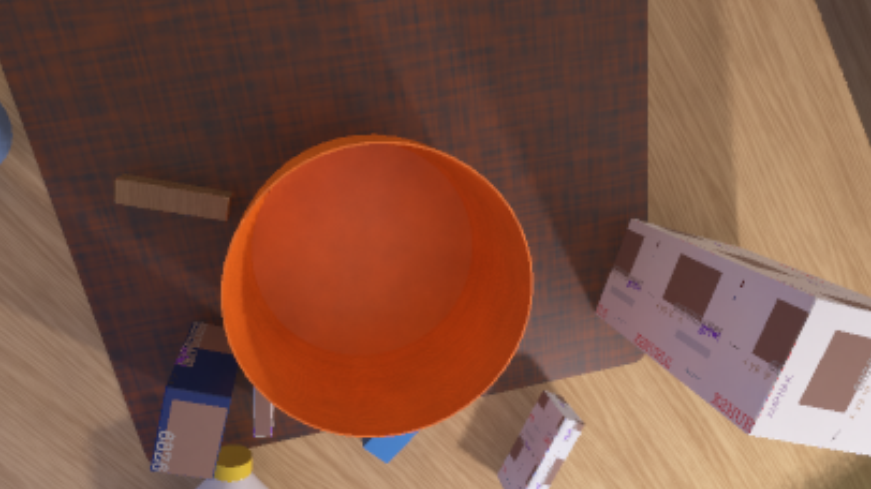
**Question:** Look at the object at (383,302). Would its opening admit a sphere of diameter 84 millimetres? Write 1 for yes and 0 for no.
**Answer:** 1

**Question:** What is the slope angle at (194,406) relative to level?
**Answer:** 0 deg

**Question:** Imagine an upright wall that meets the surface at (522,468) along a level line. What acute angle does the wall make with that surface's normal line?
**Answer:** 89 deg

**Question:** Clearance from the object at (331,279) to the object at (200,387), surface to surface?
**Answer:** 17 millimetres

